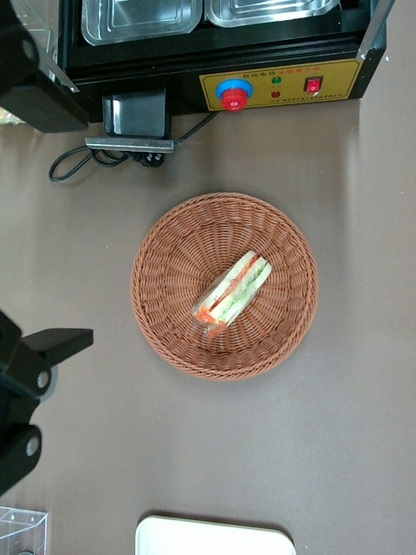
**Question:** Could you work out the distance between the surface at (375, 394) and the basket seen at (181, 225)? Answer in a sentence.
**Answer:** The surface at (375, 394) and the basket seen at (181, 225) are 41.0 centimeters apart.

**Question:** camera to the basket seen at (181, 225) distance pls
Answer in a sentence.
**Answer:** The basket seen at (181, 225) is at a depth of 56.5 centimeters.

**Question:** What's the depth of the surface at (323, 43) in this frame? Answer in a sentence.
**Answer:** In camera coordinates, the surface at (323, 43) has a depth of 44.2 centimeters.

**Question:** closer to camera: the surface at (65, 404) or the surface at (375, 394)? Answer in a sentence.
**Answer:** From the camera's viewpoint, the closer of the surface at (65, 404) and the surface at (375, 394) is the surface at (375, 394).

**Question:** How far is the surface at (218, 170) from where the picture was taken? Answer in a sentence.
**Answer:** Looking through the camera, the surface at (218, 170) is about 59.1 centimeters away.

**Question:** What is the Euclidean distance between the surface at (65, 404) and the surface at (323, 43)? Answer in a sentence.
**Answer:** distance from the surface at (65, 404) to the surface at (323, 43) is roughly 70.3 centimeters

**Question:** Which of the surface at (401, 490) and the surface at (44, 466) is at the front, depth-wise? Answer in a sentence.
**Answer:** Out of the surface at (401, 490) and the surface at (44, 466), closest to the camera is the surface at (401, 490).

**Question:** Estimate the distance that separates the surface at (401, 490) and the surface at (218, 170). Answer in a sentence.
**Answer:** Measured point to point, the surface at (401, 490) and the surface at (218, 170) are 58.6 centimeters apart.

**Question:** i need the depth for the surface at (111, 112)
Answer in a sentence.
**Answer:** From the viewpoint of this photo, the surface at (111, 112) is 56.0 centimeters away.

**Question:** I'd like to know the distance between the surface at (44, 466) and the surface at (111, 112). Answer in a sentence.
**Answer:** Measured in 3D, the distance from the surface at (44, 466) to the surface at (111, 112) is 64.1 centimeters.

